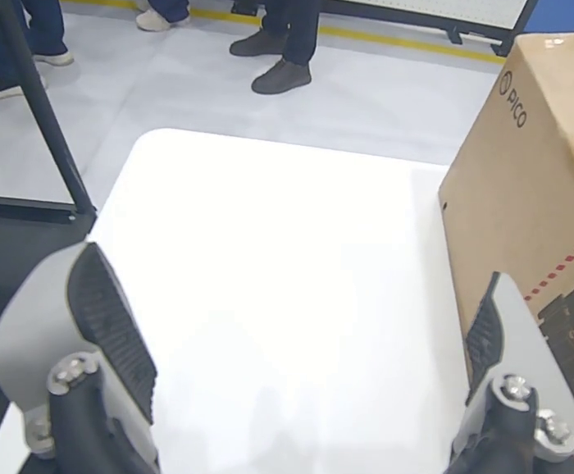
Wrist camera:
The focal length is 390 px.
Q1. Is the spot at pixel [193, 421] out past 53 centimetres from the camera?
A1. No.

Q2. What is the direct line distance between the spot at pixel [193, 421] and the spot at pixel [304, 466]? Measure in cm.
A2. 7.9 centimetres.

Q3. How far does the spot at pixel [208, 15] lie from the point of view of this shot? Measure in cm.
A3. 205.6 centimetres.

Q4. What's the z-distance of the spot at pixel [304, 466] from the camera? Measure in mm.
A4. 243 millimetres.

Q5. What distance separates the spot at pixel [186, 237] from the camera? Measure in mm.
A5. 351 millimetres.

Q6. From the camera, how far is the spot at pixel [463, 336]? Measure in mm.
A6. 314 millimetres.

